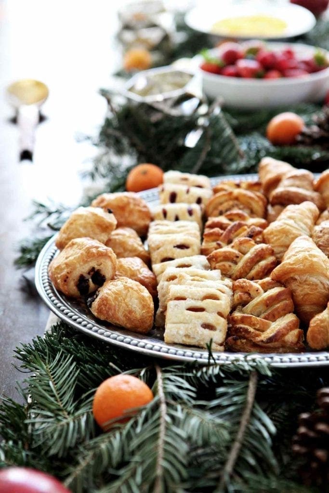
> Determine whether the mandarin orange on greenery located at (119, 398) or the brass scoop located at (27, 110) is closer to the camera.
The mandarin orange on greenery is closer.
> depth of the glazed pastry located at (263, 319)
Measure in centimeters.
Roughly 75 centimeters from the viewpoint.
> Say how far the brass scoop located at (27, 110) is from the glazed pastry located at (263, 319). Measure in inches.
The distance is about 29 inches.
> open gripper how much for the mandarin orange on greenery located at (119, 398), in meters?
The mandarin orange on greenery located at (119, 398): about 0.04 meters.
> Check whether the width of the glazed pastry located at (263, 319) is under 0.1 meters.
Yes
